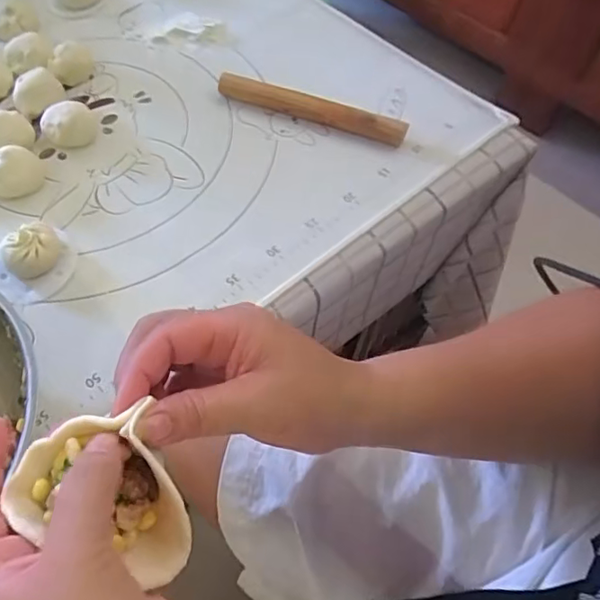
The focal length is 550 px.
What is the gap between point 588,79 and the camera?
3.622 feet

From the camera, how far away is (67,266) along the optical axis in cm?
49.1

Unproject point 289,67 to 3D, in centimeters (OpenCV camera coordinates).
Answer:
(-2.4, -32.0, 76.1)

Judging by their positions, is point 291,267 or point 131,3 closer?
point 291,267

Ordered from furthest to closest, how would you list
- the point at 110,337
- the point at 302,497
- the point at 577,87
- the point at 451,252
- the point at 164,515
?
the point at 577,87 > the point at 451,252 > the point at 110,337 > the point at 302,497 > the point at 164,515

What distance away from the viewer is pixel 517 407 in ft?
1.016

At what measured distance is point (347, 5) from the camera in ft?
4.671

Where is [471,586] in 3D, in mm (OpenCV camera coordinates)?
(94, 167, 348)

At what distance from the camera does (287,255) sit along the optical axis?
0.521 metres

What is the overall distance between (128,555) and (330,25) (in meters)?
0.680

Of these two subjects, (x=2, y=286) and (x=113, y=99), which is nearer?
(x=2, y=286)

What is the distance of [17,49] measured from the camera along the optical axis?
595 millimetres

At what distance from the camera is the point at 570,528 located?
353mm

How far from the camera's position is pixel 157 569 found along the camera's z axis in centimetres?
21.9

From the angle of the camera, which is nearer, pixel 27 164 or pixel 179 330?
pixel 179 330

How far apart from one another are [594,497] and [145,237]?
396 millimetres

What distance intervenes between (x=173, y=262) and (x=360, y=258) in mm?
173

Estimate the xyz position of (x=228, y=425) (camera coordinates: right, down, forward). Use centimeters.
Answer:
(-3.4, 5.5, 24.2)

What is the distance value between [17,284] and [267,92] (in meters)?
0.334

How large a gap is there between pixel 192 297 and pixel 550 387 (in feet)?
0.939

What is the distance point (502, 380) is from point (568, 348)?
4.0 centimetres

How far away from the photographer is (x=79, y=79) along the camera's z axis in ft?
2.076

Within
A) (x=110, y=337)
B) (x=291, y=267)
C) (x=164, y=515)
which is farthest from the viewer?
(x=291, y=267)
